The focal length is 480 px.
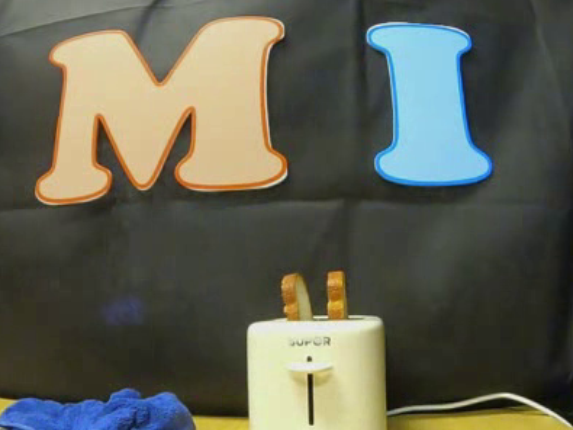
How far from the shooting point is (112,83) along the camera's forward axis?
715 mm

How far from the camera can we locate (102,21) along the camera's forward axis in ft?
2.468

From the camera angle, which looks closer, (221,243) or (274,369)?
(274,369)

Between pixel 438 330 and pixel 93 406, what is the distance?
0.478m

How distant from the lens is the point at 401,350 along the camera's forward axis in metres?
0.621

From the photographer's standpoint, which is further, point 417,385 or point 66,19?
point 66,19

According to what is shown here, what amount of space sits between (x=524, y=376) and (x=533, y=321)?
9.7cm

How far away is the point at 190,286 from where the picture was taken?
0.668 metres

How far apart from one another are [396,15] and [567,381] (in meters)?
0.735

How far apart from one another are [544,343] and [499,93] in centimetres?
45.0

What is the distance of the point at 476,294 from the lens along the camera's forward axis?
2.019ft

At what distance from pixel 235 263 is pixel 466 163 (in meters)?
0.378

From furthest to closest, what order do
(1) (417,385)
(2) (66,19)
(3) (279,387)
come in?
1. (2) (66,19)
2. (1) (417,385)
3. (3) (279,387)

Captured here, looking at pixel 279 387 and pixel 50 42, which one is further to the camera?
pixel 50 42

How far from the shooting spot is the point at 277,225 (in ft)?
2.211

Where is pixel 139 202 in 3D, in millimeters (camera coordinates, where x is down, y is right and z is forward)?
(-27, -222, 690)

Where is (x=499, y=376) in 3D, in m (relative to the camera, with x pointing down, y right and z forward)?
(0.261, 0.313, 0.593)

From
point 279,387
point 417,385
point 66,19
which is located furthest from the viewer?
point 66,19

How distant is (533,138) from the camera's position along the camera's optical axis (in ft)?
2.127

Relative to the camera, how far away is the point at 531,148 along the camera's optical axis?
2.117 ft

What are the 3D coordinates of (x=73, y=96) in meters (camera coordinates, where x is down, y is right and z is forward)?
(-0.239, -0.357, 0.713)

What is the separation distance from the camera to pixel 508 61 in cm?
69.2

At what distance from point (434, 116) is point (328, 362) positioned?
18.53 inches
